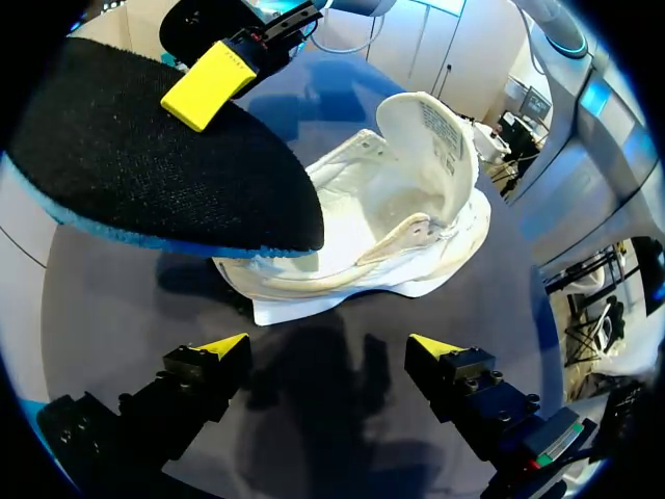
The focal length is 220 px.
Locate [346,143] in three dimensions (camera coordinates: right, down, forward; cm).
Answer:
(1.1, -7.6, 13.8)

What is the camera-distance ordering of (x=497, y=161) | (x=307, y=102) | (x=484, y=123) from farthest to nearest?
(x=484, y=123)
(x=497, y=161)
(x=307, y=102)

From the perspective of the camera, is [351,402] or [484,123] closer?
[351,402]

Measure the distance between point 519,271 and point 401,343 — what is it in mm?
226

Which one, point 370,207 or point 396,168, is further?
point 370,207

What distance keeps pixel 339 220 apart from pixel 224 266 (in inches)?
4.24

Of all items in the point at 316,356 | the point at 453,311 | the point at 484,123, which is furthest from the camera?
the point at 484,123

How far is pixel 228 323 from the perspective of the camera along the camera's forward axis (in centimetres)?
18.3

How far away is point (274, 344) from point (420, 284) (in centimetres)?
14.7

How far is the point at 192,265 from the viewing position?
203 millimetres

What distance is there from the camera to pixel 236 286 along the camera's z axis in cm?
13.5

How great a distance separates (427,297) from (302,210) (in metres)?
0.173

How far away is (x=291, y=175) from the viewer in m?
0.099

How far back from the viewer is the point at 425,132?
0.106m

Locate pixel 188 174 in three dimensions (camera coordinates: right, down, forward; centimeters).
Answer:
(-4.4, -2.5, 5.5)

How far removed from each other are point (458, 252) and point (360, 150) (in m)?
0.127

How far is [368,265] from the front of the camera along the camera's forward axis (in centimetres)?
12.5

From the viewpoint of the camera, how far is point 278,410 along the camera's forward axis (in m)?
0.154

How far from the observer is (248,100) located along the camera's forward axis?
362mm

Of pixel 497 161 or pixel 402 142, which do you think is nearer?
pixel 402 142

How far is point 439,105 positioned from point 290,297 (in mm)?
142

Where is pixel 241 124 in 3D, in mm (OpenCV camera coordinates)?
(-40, -59, 80)

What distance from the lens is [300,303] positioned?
0.562ft
